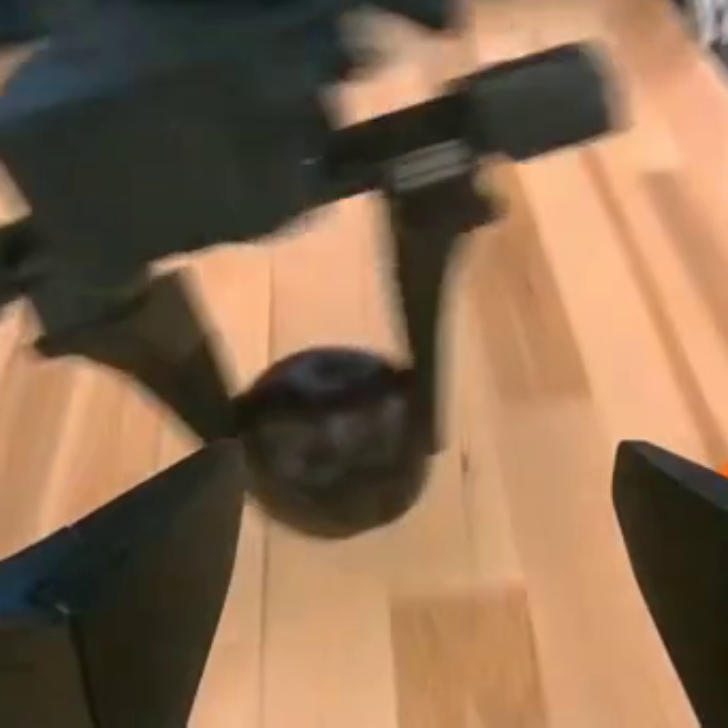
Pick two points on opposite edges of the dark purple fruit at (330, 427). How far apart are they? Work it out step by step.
True span ≈ 5.5 cm
Endpoints: (315, 348), (352, 534)
Span in the image = √((352 - 315)² + (534 - 348)²) = 190 px
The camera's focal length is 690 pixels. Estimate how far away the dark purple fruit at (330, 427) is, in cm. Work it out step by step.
Depth = focal length · true span / span in the image = 690 · 5.5 / 190 = 20.0 cm
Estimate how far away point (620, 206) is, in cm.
35.5
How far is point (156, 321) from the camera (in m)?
0.181
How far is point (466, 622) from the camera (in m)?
0.232
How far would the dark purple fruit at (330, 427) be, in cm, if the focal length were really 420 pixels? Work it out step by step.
Depth = focal length · true span / span in the image = 420 · 5.5 / 190 = 12.2 cm
